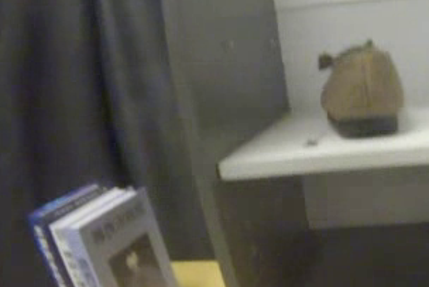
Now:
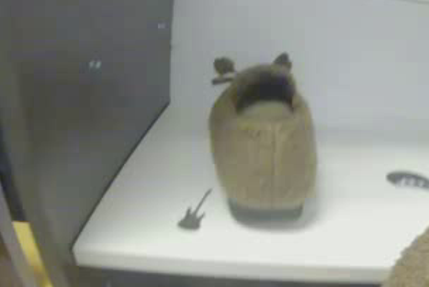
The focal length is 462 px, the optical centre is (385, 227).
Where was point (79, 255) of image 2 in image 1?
[226, 170]
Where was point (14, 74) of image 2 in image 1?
[170, 30]
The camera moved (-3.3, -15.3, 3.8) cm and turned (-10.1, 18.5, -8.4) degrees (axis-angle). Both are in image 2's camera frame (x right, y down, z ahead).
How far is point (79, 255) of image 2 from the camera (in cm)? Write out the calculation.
Same point in image 1: (226, 170)
Lens distortion: too large to triangulate
Depth ≈ 23.1 cm
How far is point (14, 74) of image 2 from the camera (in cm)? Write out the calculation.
Same point in image 1: (170, 30)
Lens distortion: too large to triangulate
Depth ≈ 15.1 cm
